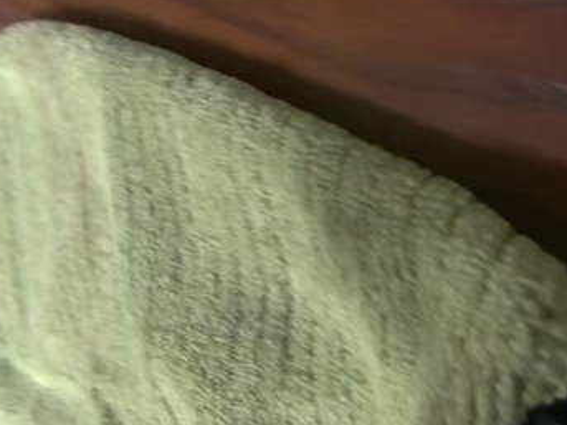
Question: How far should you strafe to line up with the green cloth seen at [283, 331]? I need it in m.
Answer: Right by 0.018 metres.

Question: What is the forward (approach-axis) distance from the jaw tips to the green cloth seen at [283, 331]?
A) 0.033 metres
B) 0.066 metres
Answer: A) 0.033 metres

